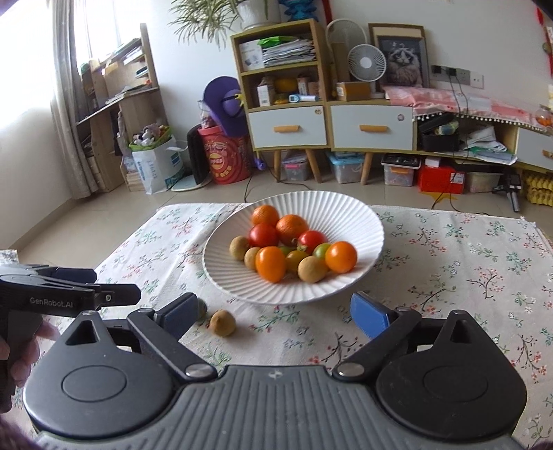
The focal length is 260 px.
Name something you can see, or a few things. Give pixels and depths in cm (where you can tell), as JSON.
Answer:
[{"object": "small brown fruit", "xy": [222, 322], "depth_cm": 23.6}, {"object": "green fruit", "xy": [202, 307]}, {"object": "white ribbed bowl", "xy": [349, 214], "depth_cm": 32.3}]

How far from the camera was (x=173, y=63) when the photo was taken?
51.87 inches

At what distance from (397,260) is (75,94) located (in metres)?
2.650

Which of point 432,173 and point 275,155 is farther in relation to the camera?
point 275,155

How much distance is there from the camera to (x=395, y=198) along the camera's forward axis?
1044 mm

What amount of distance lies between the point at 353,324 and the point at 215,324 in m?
0.132

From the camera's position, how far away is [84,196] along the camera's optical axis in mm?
1790

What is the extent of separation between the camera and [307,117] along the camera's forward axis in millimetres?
1053

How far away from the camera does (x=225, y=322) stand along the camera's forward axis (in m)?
0.237

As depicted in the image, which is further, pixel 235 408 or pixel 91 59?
pixel 91 59

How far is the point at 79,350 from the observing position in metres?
0.051

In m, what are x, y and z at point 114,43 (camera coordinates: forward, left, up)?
(1.431, 1.398, 1.675)

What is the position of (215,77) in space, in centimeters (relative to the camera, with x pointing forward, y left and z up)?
(129.1, 34.6, 93.0)

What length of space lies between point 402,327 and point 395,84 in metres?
1.338

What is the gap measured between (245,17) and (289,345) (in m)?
1.295

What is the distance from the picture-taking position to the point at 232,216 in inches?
14.29

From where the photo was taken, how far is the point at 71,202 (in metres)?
1.821

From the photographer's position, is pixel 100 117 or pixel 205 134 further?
pixel 100 117
